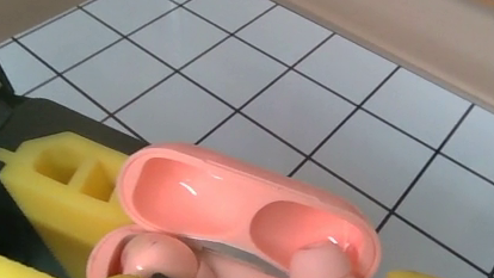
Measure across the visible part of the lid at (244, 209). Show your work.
True size ≈ 5.8 cm
Endpoints: (122, 173), (379, 249)
Size in pixels = √((379 - 122)² + (249 - 173)²) = 268 px
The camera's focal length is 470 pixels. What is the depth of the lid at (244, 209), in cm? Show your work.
Distance = focal length × true size / size in pixels = 470 × 5.8 / 268 = 10.2 cm
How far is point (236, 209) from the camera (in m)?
0.10
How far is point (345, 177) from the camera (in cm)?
48.0
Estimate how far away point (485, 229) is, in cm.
44.5
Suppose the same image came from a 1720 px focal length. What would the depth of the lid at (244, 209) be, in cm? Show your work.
Distance = focal length × true size / size in pixels = 1720 × 5.8 / 268 = 37.2 cm
